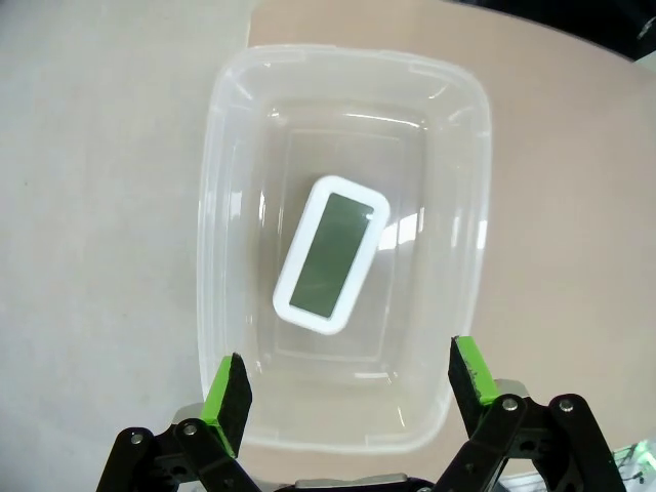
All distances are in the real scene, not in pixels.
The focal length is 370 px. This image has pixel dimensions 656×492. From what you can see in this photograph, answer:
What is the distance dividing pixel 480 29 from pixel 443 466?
1.764 feet

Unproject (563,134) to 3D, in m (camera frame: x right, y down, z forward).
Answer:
(0.267, -0.131, 0.346)

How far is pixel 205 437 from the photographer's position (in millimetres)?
95

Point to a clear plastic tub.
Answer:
[220, 134]

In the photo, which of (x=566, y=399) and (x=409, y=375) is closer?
(x=566, y=399)

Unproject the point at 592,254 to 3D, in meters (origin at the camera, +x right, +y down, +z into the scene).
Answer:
(0.323, 0.005, 0.369)

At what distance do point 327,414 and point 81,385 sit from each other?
1.149ft

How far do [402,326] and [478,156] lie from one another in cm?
20.0

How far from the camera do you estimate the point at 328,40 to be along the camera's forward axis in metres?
0.335

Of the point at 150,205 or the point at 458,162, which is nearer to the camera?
the point at 458,162

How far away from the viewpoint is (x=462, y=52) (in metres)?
0.333

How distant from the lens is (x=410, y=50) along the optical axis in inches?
13.23

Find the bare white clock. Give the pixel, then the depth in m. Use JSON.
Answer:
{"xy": [332, 254], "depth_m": 0.324}

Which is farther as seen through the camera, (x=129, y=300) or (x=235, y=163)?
(x=129, y=300)

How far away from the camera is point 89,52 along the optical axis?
0.338 m

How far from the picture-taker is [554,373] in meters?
0.397

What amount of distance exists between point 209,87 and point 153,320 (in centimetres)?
26.6

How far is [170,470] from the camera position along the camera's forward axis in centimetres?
9.3

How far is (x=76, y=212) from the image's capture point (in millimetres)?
371
